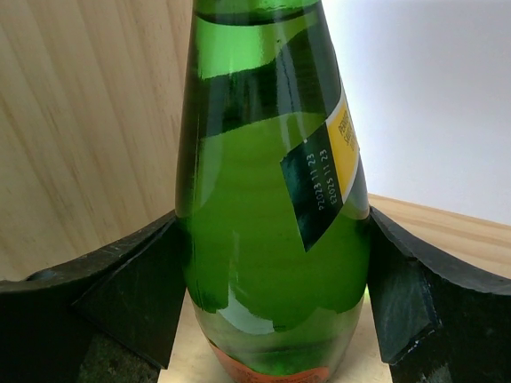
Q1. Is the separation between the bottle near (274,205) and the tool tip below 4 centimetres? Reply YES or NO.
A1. NO.

